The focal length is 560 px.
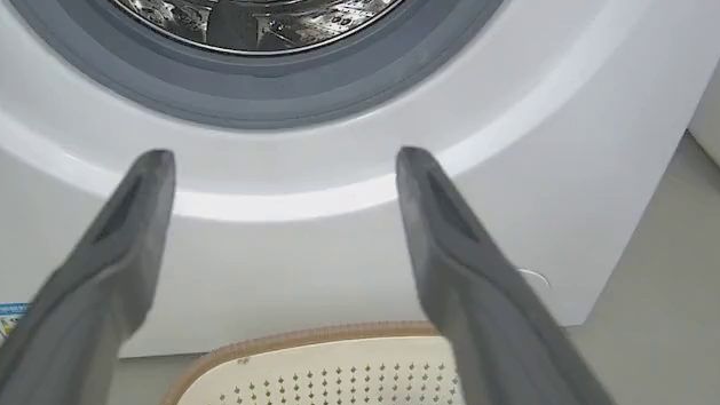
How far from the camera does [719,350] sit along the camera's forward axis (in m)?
0.653

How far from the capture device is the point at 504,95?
0.413 metres

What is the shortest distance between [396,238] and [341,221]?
0.178ft

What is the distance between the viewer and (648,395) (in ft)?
2.015

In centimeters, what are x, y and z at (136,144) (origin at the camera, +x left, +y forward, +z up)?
(16.8, 40.4, 4.2)

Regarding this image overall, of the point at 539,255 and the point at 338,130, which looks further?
the point at 539,255

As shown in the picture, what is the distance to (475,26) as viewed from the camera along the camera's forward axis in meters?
0.368

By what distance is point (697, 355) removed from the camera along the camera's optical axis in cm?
64.8

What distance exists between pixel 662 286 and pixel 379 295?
369 millimetres

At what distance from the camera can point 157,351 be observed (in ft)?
1.905

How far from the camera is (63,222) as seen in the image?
42.5 cm

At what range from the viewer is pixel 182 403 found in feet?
1.445

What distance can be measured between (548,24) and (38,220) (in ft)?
1.322

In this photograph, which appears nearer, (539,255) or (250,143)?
(250,143)

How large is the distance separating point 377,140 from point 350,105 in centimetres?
4.0

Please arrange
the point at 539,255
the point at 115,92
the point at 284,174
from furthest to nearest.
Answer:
the point at 539,255 → the point at 284,174 → the point at 115,92

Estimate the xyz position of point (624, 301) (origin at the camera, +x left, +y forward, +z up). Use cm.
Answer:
(-29.8, 69.0, -11.1)

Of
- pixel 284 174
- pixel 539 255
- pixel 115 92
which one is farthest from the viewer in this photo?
pixel 539 255

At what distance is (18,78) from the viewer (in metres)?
0.349

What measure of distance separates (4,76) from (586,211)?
1.502 ft

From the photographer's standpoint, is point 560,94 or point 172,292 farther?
point 172,292

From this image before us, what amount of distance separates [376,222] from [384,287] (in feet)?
0.304

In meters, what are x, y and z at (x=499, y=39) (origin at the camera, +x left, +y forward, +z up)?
(-0.093, 0.380, 0.110)
